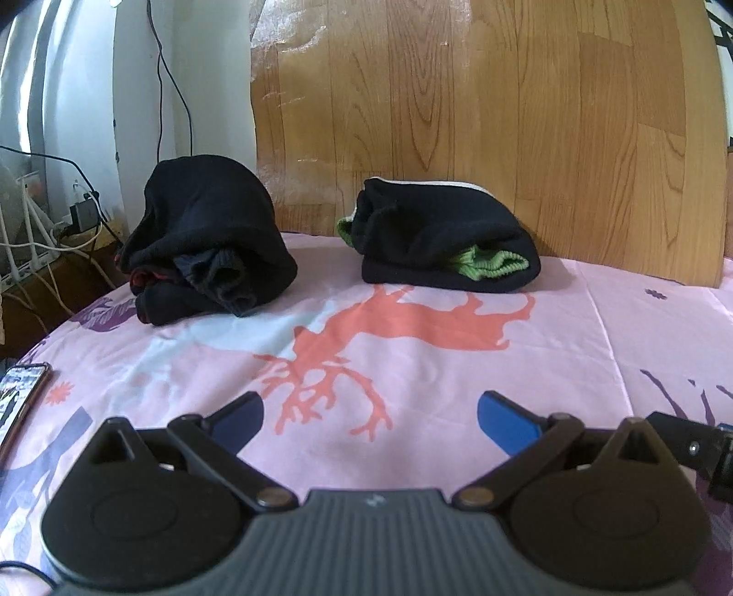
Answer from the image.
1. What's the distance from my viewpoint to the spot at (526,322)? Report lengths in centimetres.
~27.1 centimetres
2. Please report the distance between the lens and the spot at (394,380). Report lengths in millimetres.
~209 millimetres
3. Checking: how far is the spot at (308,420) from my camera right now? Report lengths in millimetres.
~180 millimetres
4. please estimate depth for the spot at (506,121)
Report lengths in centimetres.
~38.4 centimetres
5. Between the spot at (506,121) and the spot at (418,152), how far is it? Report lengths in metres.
~0.135 metres
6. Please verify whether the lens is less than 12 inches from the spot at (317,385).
Yes
